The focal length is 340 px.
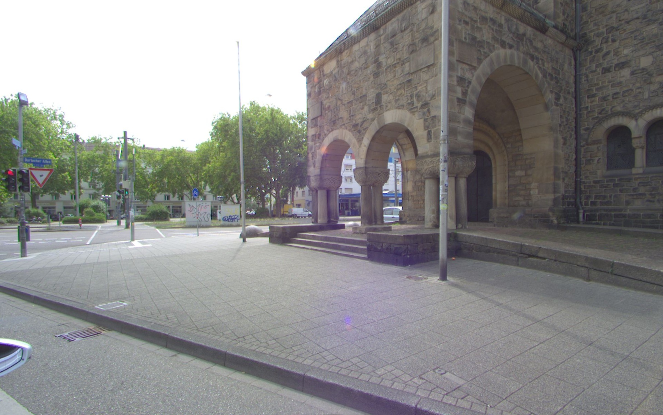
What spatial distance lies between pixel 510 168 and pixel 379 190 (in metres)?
5.14

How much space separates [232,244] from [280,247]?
2719 mm

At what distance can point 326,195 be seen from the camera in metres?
13.5

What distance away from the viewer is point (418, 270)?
688 cm

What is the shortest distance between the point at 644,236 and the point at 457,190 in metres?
5.47

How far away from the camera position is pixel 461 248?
8092mm

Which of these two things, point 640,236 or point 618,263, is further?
point 640,236

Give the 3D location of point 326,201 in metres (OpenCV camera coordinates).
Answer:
(-0.23, -0.49, 13.48)

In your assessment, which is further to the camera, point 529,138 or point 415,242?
point 529,138

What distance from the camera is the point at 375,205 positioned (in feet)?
37.5

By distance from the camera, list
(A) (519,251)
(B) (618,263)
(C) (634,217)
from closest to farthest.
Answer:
(B) (618,263) < (A) (519,251) < (C) (634,217)

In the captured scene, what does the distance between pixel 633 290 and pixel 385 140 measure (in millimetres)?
7287

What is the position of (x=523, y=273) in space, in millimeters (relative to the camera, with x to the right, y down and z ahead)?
(3620, 1088, 6406)

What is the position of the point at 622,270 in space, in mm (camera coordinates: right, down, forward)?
(4473, 841, 5229)

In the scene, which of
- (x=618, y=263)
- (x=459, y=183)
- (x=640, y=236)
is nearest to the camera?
(x=618, y=263)

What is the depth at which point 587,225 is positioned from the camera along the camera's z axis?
11.1 metres

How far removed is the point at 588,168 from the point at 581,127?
1.43 metres

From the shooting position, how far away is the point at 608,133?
11556mm

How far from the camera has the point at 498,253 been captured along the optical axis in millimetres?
7294

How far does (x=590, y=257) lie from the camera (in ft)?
18.7

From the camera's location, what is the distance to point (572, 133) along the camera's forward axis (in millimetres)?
11822

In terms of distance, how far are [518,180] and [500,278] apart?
7440mm

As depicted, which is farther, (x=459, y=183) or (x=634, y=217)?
(x=634, y=217)
